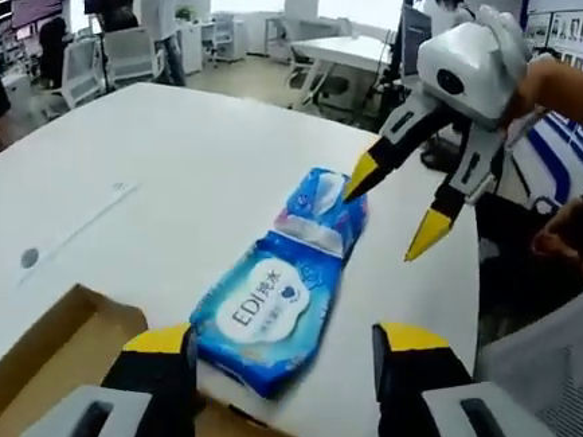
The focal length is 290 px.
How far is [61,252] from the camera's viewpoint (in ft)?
1.038

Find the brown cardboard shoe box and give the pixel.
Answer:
(35,386)

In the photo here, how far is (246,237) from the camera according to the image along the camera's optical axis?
384 mm

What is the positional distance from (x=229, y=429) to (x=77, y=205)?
426mm

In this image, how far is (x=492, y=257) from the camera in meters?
0.650

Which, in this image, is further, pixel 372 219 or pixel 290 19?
pixel 290 19

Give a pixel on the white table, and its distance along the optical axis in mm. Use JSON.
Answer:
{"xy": [169, 164], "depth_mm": 499}

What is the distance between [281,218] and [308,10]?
4935 millimetres

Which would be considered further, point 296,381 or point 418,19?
point 418,19

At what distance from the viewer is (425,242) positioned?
0.203m

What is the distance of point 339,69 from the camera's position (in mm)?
2255

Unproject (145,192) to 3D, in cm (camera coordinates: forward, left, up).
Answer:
(43.2, 24.5, 4.0)

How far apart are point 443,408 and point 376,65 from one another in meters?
2.087

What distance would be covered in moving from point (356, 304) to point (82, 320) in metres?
0.317

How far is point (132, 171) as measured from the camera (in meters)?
0.474

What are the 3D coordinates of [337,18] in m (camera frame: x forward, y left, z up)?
(3.778, -0.782, 3.267)

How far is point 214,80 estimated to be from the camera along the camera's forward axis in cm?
344.2

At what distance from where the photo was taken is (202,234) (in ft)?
1.246

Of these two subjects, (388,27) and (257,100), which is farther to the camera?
(388,27)
